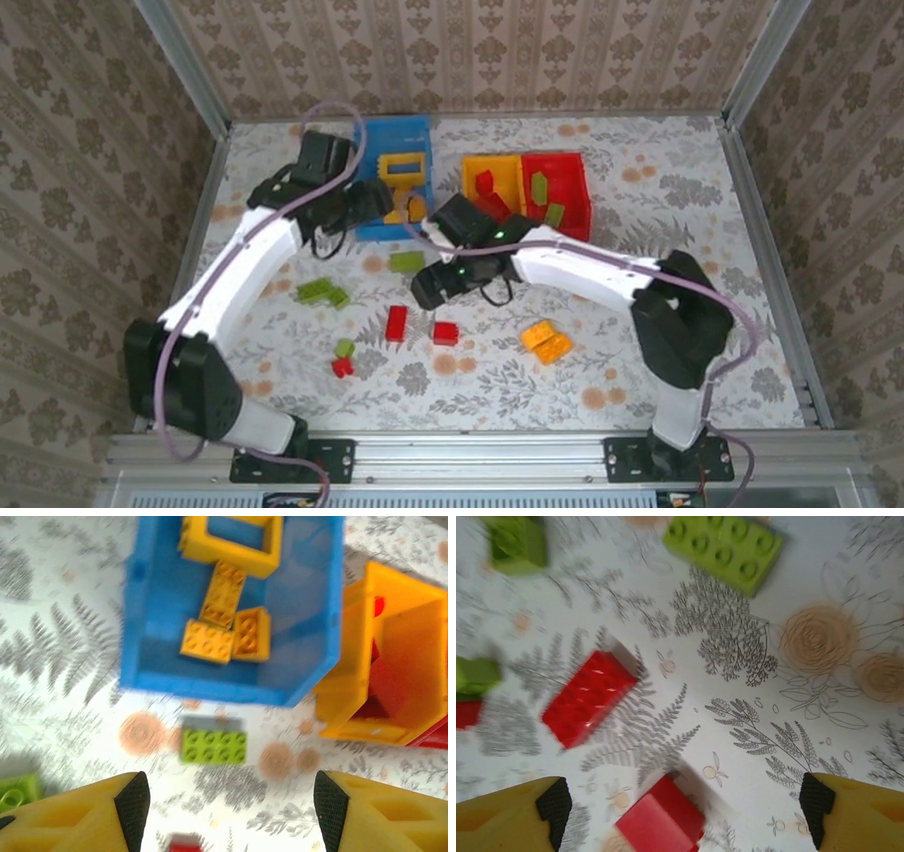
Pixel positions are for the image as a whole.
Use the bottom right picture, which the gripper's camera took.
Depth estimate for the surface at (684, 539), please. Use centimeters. approximately 15.8 cm
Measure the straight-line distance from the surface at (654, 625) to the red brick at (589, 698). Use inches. approximately 2.5 in
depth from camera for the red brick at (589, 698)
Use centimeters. approximately 17.5 cm
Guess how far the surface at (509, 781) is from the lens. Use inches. approximately 8.6 in
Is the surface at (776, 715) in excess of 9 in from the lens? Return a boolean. false
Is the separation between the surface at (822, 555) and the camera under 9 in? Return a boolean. true
